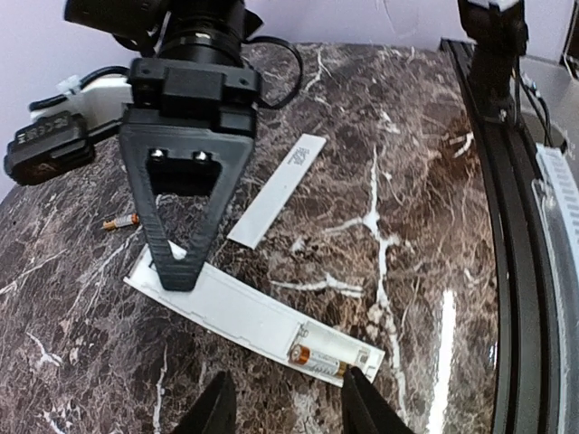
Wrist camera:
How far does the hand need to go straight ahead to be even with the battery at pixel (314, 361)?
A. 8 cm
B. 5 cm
B

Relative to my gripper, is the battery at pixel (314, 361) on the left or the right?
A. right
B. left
A

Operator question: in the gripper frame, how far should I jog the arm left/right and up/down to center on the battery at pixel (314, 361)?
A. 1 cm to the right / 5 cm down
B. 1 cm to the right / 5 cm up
A

